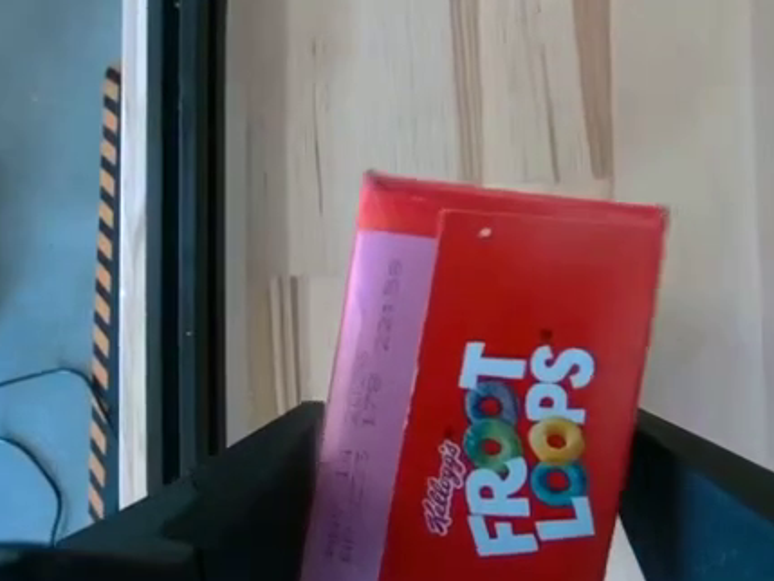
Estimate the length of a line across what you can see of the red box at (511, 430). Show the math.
Real span ≈ 4.2 cm
Endpoints: (329, 403), (629, 449)
Apparent span = √((629 - 329)² + (449 - 403)²) = 304 px
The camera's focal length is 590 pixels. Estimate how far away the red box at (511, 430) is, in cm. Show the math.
Distance = focal length · real span / apparent span = 590 · 4.2 / 304 = 8.2 cm
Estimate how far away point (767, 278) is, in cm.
18.4
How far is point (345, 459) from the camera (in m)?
0.082
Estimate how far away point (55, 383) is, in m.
1.227
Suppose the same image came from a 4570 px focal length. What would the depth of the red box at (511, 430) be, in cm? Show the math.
Distance = focal length · real span / apparent span = 4570 · 4.2 / 304 = 63.1 cm
